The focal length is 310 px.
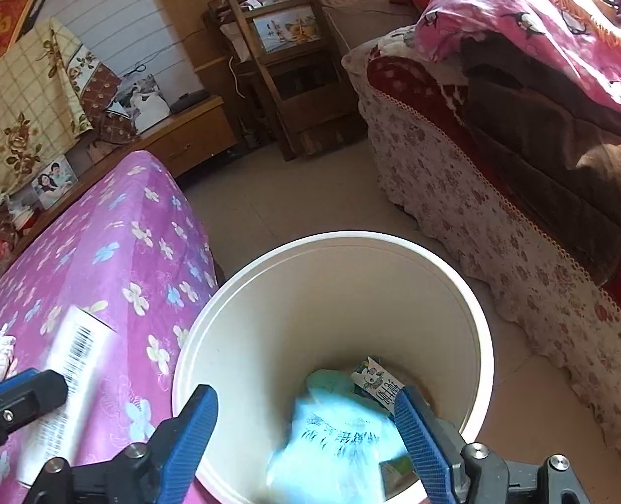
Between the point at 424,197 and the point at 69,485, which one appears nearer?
the point at 69,485

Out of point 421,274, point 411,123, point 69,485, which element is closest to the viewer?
point 69,485

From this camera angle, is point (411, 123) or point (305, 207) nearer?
point (411, 123)

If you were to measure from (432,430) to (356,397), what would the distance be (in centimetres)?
31.1

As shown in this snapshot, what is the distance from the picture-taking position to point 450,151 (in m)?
0.472

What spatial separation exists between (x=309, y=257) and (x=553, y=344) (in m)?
0.476

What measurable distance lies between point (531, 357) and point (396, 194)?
1.751 ft

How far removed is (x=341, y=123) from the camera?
1.271m

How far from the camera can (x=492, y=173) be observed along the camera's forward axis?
35.5 cm

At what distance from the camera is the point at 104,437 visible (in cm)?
12.3

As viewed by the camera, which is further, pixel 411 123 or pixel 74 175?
pixel 74 175

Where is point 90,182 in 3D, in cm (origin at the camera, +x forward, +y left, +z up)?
(111.5, 98.7, 36.9)

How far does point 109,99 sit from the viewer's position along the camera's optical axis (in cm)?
107.7

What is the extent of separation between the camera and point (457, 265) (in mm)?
660

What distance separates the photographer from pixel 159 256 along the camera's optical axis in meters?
0.377

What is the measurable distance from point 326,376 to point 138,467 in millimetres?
362

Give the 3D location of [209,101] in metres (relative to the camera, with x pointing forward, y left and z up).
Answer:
(1.228, 0.441, 0.705)

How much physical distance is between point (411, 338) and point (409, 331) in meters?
0.011

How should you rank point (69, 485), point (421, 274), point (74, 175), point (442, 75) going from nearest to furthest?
point (69, 485) < point (421, 274) < point (442, 75) < point (74, 175)

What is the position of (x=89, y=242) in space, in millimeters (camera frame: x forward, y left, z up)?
(329, 289, 26)

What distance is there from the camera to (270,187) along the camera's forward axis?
4.047ft

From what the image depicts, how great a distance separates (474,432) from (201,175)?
1.686 metres

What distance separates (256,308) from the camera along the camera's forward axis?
1.058 feet
